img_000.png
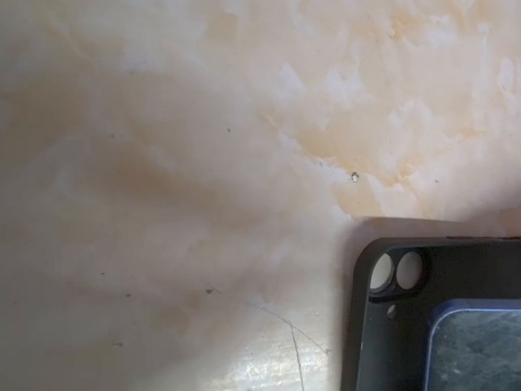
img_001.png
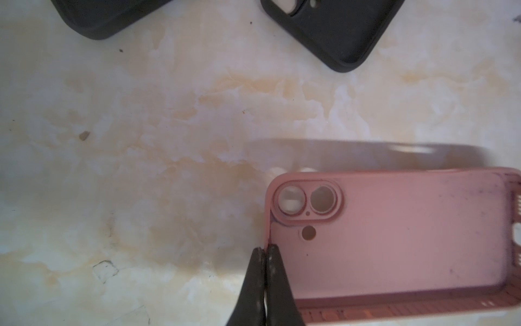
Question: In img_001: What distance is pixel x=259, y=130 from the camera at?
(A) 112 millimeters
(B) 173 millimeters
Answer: A

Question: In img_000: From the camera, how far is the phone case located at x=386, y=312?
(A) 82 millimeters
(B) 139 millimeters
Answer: B

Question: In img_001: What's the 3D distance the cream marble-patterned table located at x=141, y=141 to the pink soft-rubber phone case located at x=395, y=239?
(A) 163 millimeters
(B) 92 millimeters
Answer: A

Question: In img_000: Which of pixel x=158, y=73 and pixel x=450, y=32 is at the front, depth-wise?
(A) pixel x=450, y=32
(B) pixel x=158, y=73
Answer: B

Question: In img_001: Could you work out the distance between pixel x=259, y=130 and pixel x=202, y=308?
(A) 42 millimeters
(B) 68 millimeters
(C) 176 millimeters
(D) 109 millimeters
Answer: D

